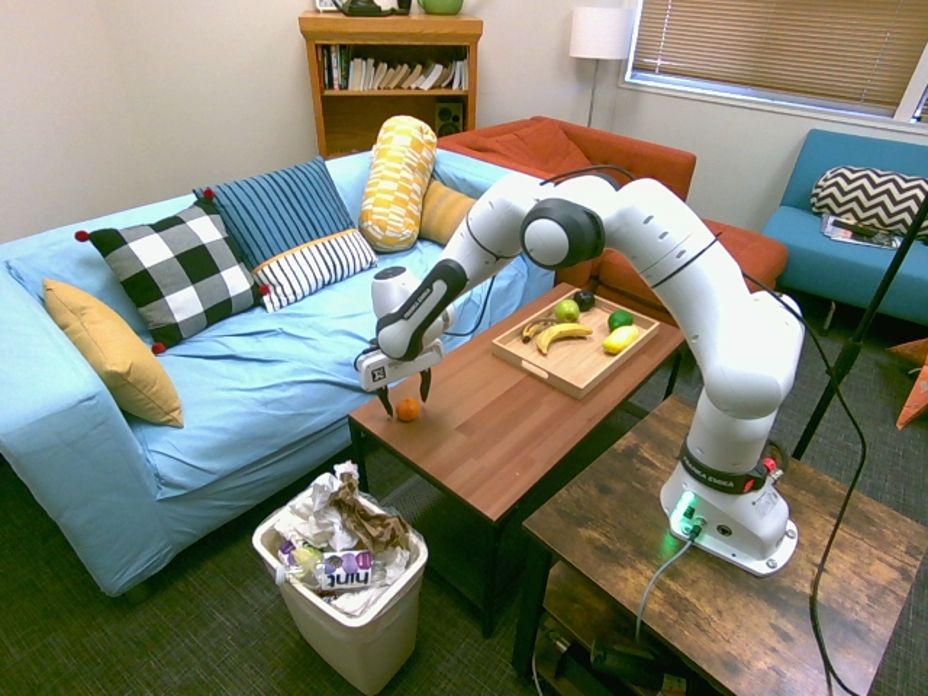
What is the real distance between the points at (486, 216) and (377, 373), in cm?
46.8
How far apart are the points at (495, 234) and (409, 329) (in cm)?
24.5
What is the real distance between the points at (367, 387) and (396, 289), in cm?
23.6
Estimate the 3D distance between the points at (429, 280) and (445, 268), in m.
0.039
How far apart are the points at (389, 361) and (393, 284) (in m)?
0.187
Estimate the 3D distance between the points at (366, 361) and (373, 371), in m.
0.030
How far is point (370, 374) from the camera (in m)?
1.229
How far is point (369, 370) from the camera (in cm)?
122.1
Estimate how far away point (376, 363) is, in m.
1.223
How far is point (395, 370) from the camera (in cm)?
125.9
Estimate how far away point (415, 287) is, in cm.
114.0
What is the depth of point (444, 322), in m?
1.133
